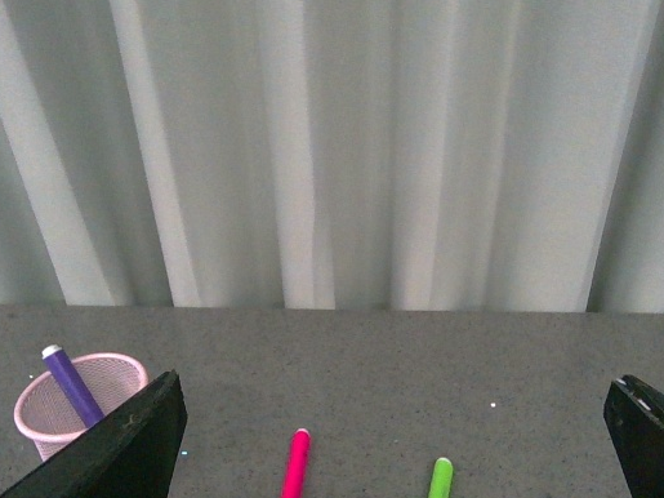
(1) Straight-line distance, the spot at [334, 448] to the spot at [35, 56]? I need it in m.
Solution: It's about 0.491 m.
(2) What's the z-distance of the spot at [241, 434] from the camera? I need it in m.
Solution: Its depth is about 0.469 m.
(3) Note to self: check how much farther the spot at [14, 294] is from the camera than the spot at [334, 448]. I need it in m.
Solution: About 0.257 m.
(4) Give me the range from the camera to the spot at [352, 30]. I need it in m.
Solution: Approximately 0.541 m.
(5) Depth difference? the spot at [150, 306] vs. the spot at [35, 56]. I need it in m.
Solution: Something like 0.133 m.
